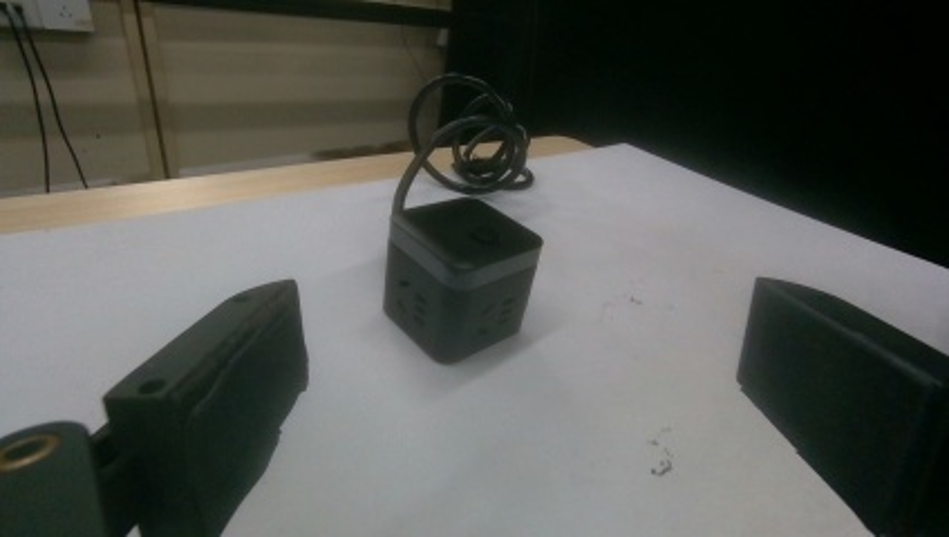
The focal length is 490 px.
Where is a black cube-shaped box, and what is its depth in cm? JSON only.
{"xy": [462, 251], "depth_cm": 21.9}
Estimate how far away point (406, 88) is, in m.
1.678
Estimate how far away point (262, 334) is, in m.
0.076
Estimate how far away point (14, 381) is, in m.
0.192
